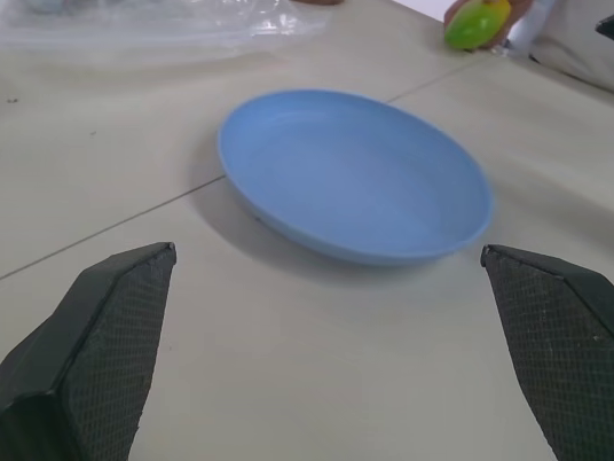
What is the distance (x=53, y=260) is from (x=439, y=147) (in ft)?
0.927

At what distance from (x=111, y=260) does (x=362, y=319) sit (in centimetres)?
17.3

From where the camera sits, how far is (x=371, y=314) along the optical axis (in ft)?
0.797

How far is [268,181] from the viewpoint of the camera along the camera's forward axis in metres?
0.300

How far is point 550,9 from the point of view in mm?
622

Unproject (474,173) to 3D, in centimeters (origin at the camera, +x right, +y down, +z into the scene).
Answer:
(12.1, -4.1, 33.0)

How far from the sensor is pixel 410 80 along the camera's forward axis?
0.505 meters

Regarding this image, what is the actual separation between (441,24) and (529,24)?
0.417 ft

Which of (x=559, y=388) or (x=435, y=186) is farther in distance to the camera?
(x=435, y=186)

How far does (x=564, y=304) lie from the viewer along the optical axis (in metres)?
0.077

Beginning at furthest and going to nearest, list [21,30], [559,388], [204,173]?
[21,30]
[204,173]
[559,388]

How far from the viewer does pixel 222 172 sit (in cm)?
30.9

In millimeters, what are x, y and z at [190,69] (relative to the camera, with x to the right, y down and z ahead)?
(-109, -152, 419)

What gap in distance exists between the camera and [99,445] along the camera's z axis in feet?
0.211

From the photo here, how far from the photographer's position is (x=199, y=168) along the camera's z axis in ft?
1.009

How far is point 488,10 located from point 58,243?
0.601 meters

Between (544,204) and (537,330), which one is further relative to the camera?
(544,204)

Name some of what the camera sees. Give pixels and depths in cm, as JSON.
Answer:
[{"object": "fruit", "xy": [479, 22], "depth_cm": 60.0}, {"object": "plate", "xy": [354, 173], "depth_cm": 33.2}]
